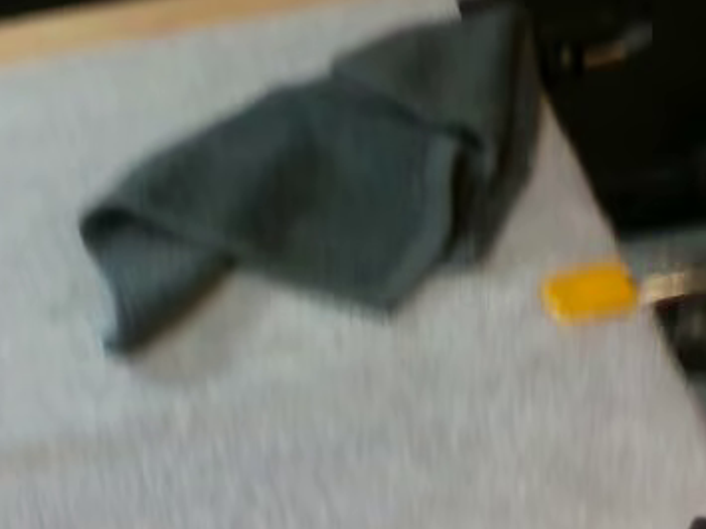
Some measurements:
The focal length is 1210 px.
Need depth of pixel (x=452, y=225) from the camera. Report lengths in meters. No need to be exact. 0.52 m
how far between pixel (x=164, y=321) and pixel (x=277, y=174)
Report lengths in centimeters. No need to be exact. 9 cm
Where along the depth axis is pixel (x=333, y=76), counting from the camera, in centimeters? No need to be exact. 60 cm
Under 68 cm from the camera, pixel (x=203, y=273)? yes
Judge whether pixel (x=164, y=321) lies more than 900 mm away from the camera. no
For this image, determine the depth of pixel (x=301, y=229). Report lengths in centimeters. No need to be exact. 53 cm
